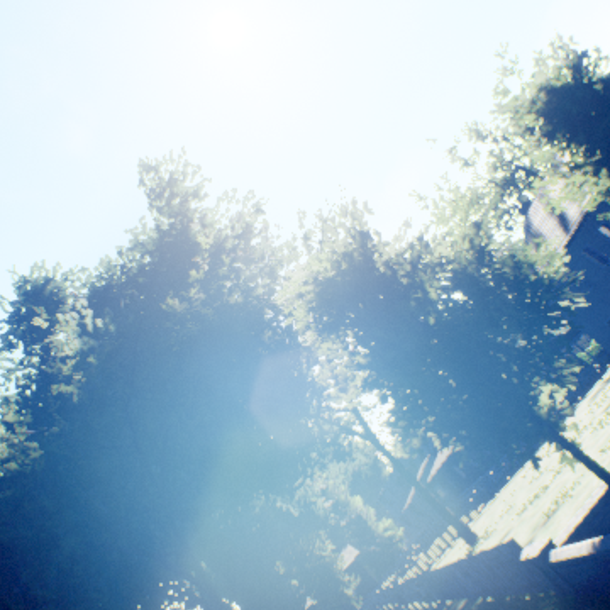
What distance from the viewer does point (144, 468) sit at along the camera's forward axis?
23280 mm

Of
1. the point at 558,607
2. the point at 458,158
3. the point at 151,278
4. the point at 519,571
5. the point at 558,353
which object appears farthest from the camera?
the point at 458,158

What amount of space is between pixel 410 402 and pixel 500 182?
43.7m

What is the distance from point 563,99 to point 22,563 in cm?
3352

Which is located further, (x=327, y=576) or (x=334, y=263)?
(x=327, y=576)

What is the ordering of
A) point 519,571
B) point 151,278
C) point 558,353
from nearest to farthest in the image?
point 558,353 → point 519,571 → point 151,278

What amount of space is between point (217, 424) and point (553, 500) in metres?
15.1

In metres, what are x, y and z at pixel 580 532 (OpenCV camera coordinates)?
(5.04, 4.21, 10.08)

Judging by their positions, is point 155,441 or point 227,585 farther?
point 227,585

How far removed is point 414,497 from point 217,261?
42.7 meters

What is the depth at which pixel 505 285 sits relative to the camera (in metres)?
9.63

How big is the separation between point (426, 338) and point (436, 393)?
970mm

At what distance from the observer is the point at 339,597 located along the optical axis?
117ft

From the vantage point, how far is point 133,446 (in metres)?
23.0

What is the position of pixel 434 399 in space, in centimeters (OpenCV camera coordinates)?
(221, 164, 940)

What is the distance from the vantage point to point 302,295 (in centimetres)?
1009

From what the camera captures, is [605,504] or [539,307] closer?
[539,307]

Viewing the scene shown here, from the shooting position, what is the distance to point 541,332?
888 cm

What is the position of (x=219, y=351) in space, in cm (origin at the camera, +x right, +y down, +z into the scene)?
(-500, 273, 3105)

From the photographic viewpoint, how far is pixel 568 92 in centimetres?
1239

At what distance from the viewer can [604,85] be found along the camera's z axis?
1209 cm

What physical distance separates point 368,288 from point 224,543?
114ft

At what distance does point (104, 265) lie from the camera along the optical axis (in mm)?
43779
